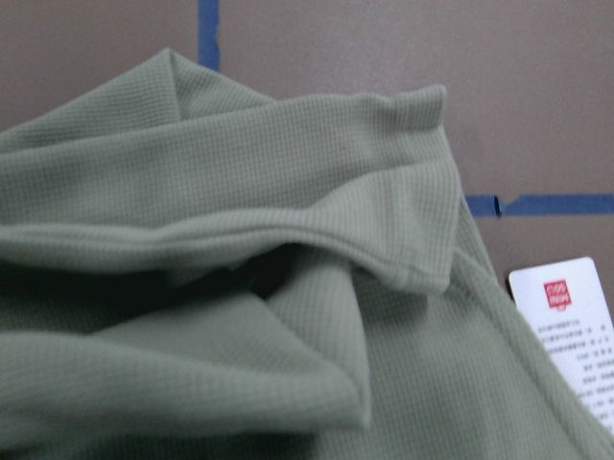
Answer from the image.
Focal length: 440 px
the camera and pixel column 230, row 389 less than 20 cm apart?
Answer:
yes
Let me know the depth of pixel column 591, row 405. (in cm)
Answer:
17.7
Between pixel column 104, row 122 and pixel column 566, row 57, which is at greater depth?
Answer:
pixel column 566, row 57
Is pixel column 507, row 183 at less than 40 cm from the camera?
Answer:
yes
depth from camera for pixel column 265, row 125
(in cm)
Answer:
18.7
